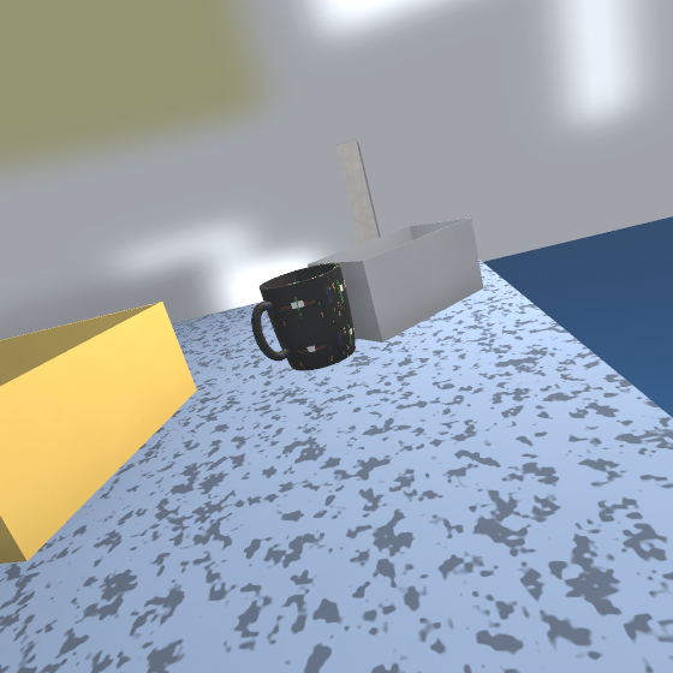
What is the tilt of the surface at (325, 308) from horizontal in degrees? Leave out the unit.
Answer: 88
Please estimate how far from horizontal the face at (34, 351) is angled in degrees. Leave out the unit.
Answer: 90
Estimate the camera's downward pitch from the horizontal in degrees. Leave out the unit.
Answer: 17
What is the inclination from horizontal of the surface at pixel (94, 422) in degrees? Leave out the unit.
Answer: 90
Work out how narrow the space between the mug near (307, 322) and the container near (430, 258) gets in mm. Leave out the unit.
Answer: 6
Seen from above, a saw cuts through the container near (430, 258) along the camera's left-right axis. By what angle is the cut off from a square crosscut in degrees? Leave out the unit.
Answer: 57
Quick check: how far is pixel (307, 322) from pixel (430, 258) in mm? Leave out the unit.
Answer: 181
